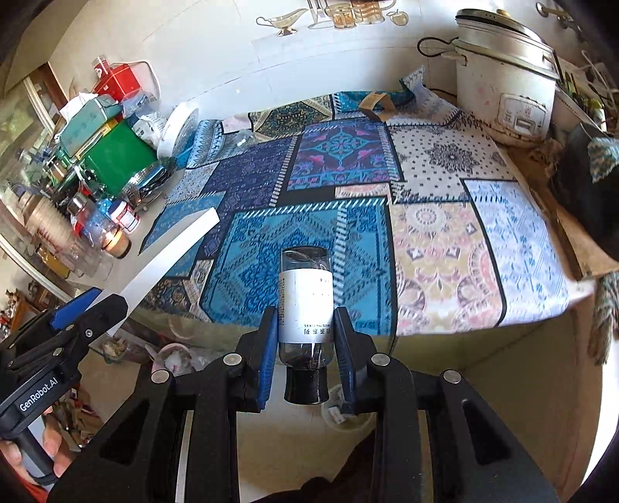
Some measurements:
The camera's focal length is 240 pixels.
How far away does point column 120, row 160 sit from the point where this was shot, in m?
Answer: 0.481
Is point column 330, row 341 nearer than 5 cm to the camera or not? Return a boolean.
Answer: False
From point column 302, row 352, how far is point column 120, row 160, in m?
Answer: 0.707
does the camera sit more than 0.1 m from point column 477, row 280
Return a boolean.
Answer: True
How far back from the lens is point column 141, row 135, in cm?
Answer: 48.8
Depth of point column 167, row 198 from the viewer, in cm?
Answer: 52.5
